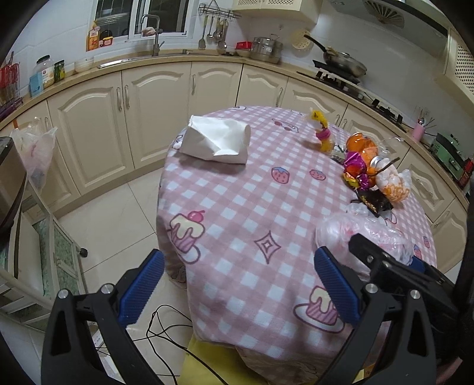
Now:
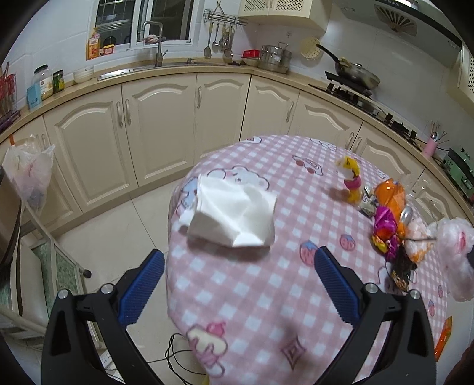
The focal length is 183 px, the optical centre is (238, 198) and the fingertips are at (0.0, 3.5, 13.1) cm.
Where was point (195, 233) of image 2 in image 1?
[186, 151]
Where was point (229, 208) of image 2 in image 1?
[212, 133]
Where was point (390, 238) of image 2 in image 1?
[360, 174]
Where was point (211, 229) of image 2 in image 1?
[197, 142]
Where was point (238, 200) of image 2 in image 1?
[219, 128]
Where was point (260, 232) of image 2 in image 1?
[235, 146]
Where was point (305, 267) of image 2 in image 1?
[277, 183]
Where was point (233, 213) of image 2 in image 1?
[215, 136]
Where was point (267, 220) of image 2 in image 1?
[240, 137]
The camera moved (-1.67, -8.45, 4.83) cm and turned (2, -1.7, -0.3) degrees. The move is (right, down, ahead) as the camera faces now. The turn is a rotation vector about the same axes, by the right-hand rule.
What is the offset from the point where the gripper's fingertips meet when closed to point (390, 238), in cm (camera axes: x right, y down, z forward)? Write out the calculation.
Match in image 1: (360, 174)
Lens distortion: too large to triangulate
Depth ≈ 18.6 cm
Right of the camera ≈ 21.3 cm
Down from the camera ≈ 5.6 cm
From the fingertips = (right, down, depth) - fingertips = (21.3, 5.6, 18.6) - (0.0, 3.5, 13.1) = (21.3, 2.1, 5.5) cm
Between the fingers? no
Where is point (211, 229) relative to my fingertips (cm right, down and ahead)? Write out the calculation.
Match in image 1: (197, 142)
Lens distortion: small
Corrected for the turn = (197, 142) rotated by (-2, 1.7, 0.3) degrees = (203, 149)
Shift in y = 149 - 229 = -80 px
Pixels from centre = 149 - 198 = -49 px
Depth = (focal length * move down - pixels from centre * move ahead) / shift = (183 * (-8.45) - (-49) * 4.83) / (-80) = (-1546.35 - (-236.67)) / (-80) = -1309.68 / (-80) = 16.4 cm
Right of the camera = (x - centre x) * depth / focal length = (211 - 238) * 16.4 / 183 = -2.4 cm
Down from the camera = (y - centre y) * depth / focal length = (229 - 198) * 16.4 / 183 = 2.8 cm
From the fingertips = (right, down, depth) - fingertips = (-2.4, 2.8, 16.4) - (0.0, 3.5, 13.1) = (-2.4, -0.7, 3.3) cm
Between the fingers? no
